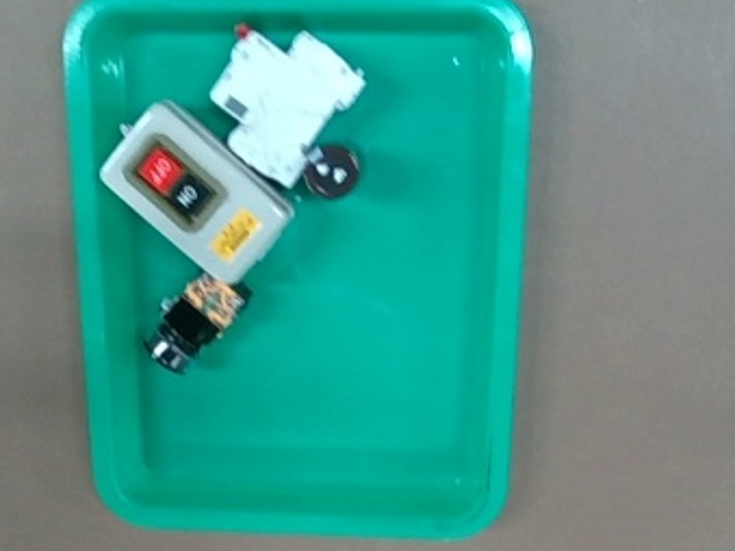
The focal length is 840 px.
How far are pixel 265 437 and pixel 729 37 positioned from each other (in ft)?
1.204

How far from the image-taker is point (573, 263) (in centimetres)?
51.9

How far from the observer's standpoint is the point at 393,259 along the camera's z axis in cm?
52.0

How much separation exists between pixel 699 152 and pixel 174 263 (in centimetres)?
32.2

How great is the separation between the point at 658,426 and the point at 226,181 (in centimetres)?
31.1

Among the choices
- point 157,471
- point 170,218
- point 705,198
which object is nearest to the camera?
point 170,218

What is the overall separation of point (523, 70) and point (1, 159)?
319 mm

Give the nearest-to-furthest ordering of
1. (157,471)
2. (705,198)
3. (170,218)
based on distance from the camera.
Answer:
(170,218) → (705,198) → (157,471)

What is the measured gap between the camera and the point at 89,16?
471 mm

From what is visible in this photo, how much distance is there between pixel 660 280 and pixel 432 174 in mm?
154

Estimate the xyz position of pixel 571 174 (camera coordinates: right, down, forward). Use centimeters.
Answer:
(12.0, -5.9, 50.8)

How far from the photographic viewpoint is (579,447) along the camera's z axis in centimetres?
54.3

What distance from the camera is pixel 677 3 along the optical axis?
0.488 m

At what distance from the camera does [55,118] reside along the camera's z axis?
51.1 cm

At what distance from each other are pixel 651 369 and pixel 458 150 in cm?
18.4

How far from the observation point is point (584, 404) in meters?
0.537

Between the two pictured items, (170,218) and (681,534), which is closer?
(170,218)

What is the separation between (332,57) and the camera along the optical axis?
1.527 feet

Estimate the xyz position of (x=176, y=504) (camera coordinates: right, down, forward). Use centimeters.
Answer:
(-12.5, 15.0, 53.9)

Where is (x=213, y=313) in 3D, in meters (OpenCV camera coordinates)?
(-0.093, 0.023, 0.502)

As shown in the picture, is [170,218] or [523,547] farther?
[523,547]

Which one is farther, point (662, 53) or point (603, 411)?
point (603, 411)

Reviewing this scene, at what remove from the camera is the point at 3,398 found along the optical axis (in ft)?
1.801
